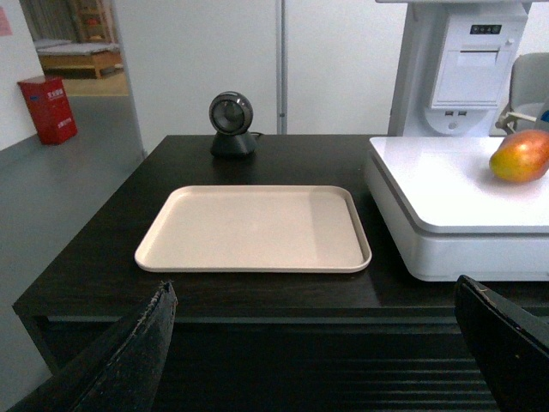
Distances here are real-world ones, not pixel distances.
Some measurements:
[request] What distance is there between the spot at pixel (287, 393) and the spot at pixel (420, 305)? No need to be exact.
[reply] 20 centimetres
[request] Which is nearer to us in this shot, the spot at pixel (311, 359) or the spot at pixel (129, 189)?
[reply] the spot at pixel (311, 359)
[request] Distance of the spot at pixel (129, 189) relative to the spot at pixel (311, 359)? No need to be exact.
[reply] 44 centimetres
[request] So is the spot at pixel (287, 393) further from the camera than 20 centimetres, would you say?
[reply] yes
[request] Give me the range from the camera to the spot at pixel (420, 305). No need to be exact.
[reply] 38 centimetres
[request] Tell me the distance from the camera to the spot at pixel (153, 160). No need to be exact.
[reply] 74 centimetres
[request] From the spot at pixel (153, 160), how far is the spot at pixel (322, 240)? No need to be exact.
[reply] 45 centimetres
[request] Which is closer to the camera if you compare the spot at pixel (99, 396) and the spot at pixel (322, 240)?
[reply] the spot at pixel (99, 396)
